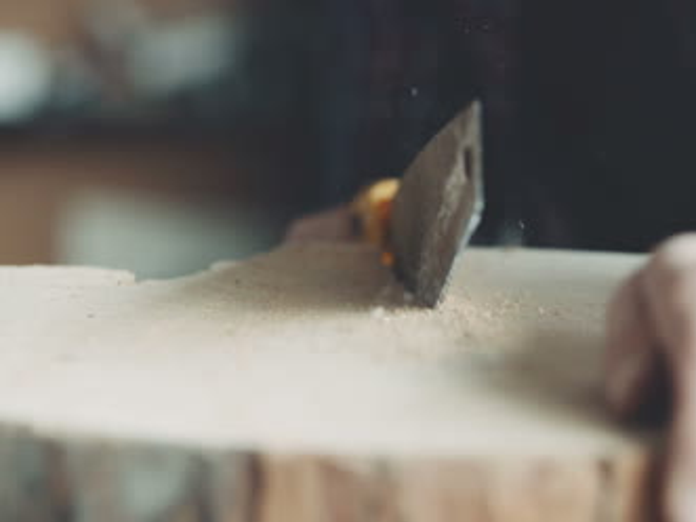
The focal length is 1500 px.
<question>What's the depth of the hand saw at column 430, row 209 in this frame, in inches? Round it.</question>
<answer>26 in</answer>
